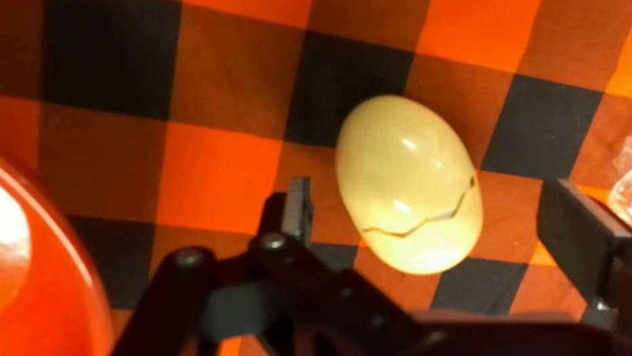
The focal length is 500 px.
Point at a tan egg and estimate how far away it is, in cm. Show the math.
Location: (407, 183)
Opposite edges: (367, 100), (450, 267)
Size in the image = sqrt((450 - 367)^2 + (267 - 100)^2) = 186 px
True size: about 6.2 cm
Distance = focal length * true size / size in the image = 500 * 6.2 / 186 = 16.7 cm
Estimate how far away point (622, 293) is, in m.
0.095
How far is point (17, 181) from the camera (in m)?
0.113
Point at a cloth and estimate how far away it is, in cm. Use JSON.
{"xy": [154, 40], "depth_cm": 15.8}
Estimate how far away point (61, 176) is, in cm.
16.9
